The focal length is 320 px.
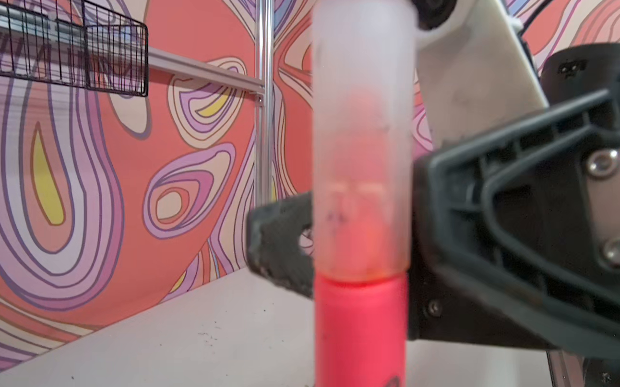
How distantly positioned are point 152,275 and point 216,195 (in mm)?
221

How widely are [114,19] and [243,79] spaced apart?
0.900 feet

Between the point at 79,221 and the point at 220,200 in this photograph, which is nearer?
the point at 79,221

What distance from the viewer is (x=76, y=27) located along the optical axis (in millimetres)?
550

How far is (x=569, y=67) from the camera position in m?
0.15

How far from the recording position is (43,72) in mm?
552

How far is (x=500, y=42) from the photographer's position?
0.11 m

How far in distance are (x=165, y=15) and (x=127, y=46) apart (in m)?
0.13

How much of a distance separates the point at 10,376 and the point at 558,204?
667 mm

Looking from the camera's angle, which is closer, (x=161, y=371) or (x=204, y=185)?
(x=161, y=371)

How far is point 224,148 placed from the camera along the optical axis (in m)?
0.85

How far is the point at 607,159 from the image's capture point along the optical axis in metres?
0.07

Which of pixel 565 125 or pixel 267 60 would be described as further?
pixel 267 60

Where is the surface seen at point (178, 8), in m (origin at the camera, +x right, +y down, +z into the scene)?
(-0.258, -0.349, 0.721)

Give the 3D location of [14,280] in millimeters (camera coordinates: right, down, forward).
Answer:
(-434, 125, 544)

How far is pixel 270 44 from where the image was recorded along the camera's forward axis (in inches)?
35.07

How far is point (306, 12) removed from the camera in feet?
2.71

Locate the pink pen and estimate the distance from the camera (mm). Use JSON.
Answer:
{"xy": [359, 379], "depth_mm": 48}
